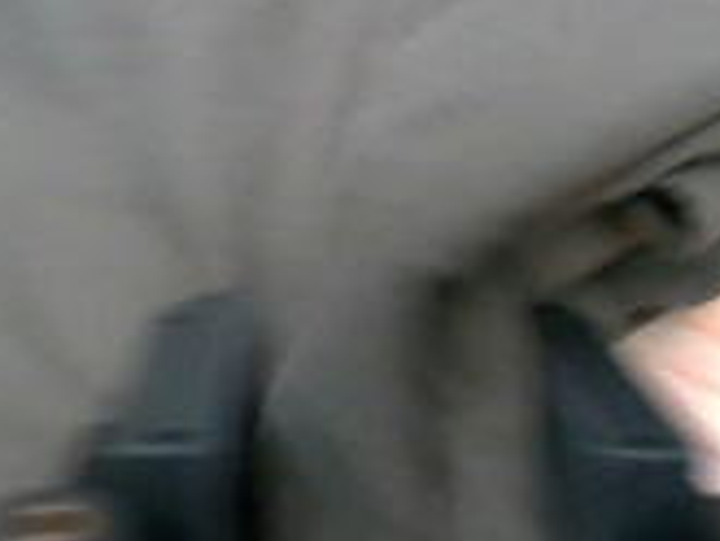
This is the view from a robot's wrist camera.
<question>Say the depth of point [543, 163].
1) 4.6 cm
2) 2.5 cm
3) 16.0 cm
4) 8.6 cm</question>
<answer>4</answer>
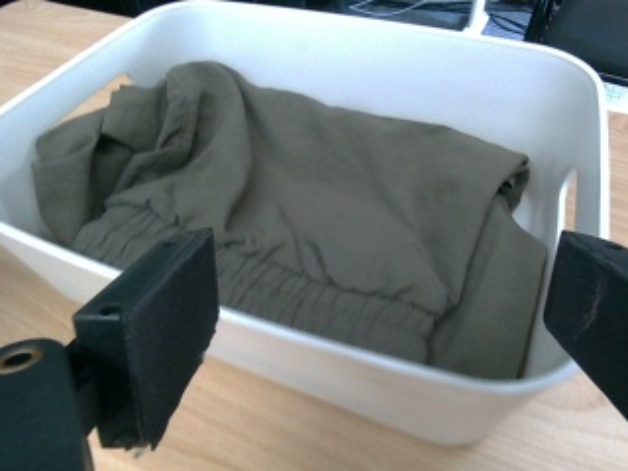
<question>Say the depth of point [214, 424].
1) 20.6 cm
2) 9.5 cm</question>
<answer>1</answer>
